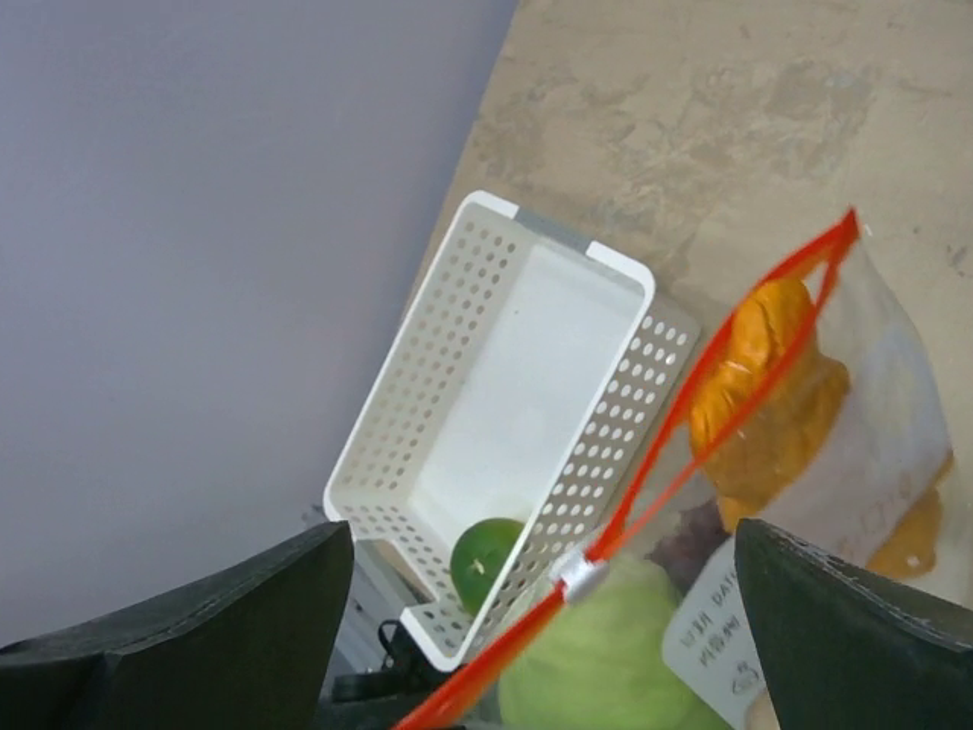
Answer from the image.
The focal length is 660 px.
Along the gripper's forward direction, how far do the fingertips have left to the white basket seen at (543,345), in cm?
34 cm
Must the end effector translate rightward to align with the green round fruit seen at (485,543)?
nope
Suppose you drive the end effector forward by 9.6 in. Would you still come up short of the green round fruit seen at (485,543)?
nope
